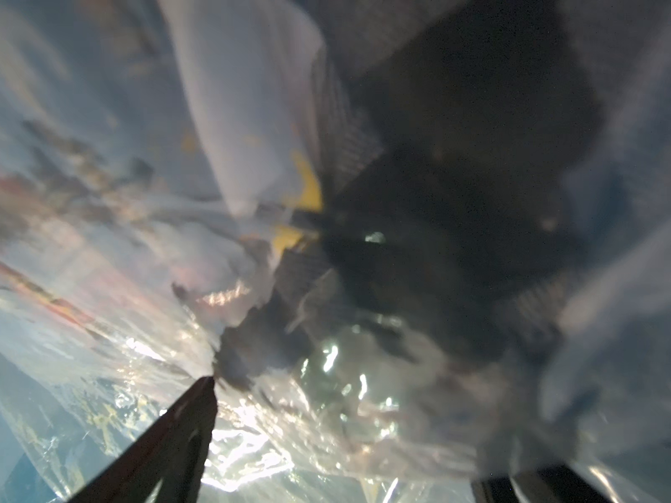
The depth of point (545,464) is 6.4 centimetres.
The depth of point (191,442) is 8.3 centimetres.
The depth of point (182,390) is 17.7 centimetres.
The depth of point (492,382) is 8.1 centimetres.
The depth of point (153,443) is 6.7 centimetres.
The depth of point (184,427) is 7.8 centimetres.
